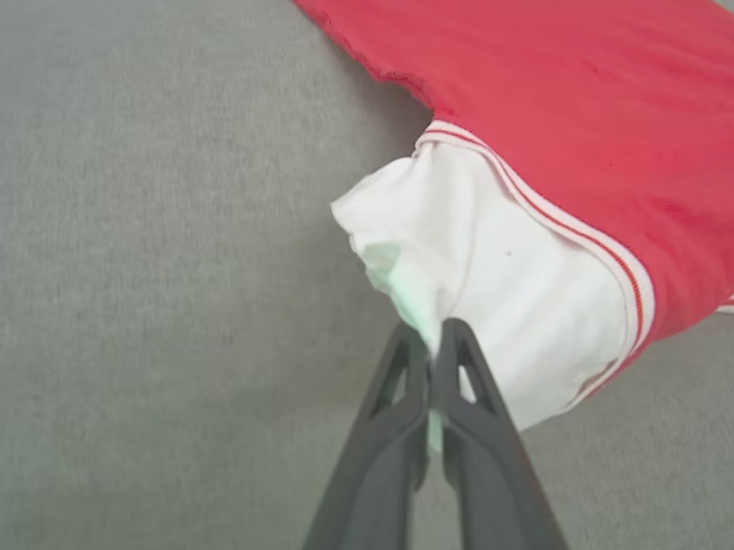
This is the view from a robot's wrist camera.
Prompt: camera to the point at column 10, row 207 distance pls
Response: Roughly 28.0 centimeters from the viewpoint.

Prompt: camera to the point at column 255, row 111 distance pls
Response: Roughly 30.6 centimeters from the viewpoint.

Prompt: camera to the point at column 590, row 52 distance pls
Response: Roughly 31.0 centimeters from the viewpoint.

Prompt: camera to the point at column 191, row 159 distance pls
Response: Roughly 29.0 centimeters from the viewpoint.

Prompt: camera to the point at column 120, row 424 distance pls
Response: Roughly 23.2 centimeters from the viewpoint.

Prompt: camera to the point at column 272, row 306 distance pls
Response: Roughly 25.1 centimeters from the viewpoint.

